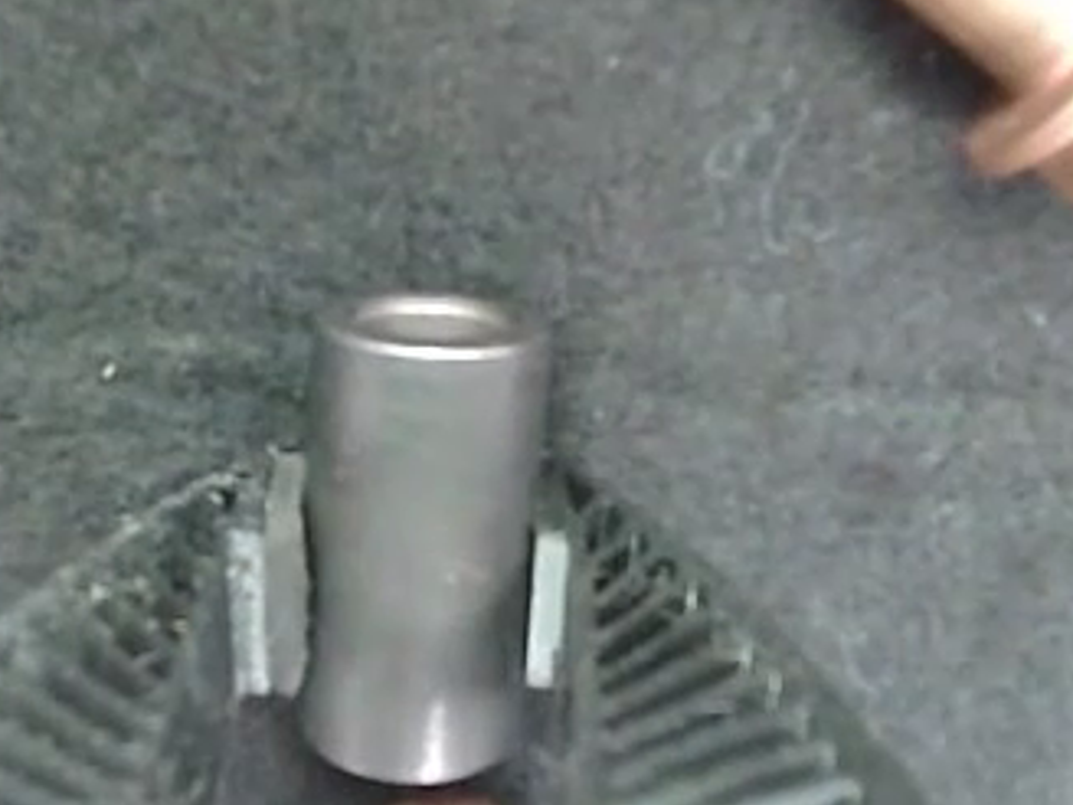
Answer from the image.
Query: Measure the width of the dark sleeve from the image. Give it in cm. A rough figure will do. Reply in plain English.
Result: In reality, the dark sleeve is 2cm wide.
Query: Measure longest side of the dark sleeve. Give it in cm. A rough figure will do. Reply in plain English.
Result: The estimate for the length of the dark sleeve is 4cm.
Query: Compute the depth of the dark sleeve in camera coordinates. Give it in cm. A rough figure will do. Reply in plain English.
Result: Seen from the camera, the dark sleeve lies at a depth of 11cm.
